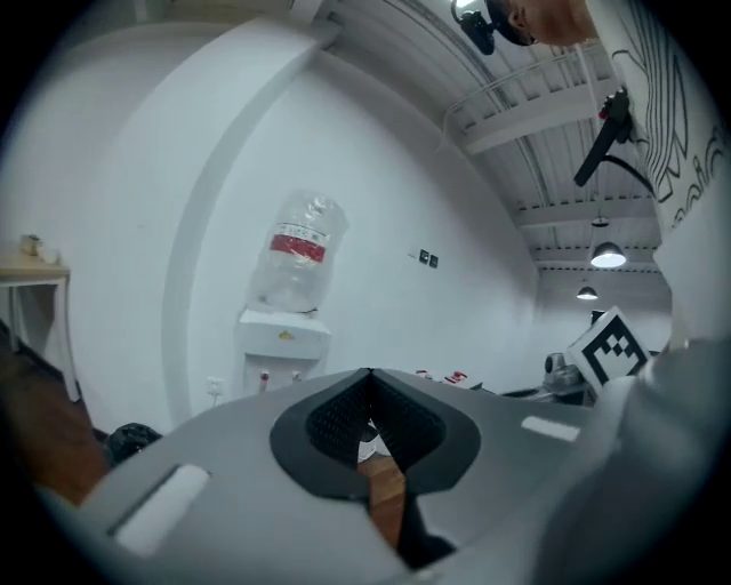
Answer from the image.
Say whether the spot at pixel <378, 353> sits closer to the lens than the spot at pixel <527, 321> does. yep
Tell me how far into the scene the spot at pixel <452, 358> sits, measured from the camera. In m, please. 1.31 m
How far is it from the spot at pixel <219, 255> over to the spot at pixel <444, 362> (m)? 1.61 m
the camera and the spot at pixel <444, 362> more than 0.7 m apart? yep
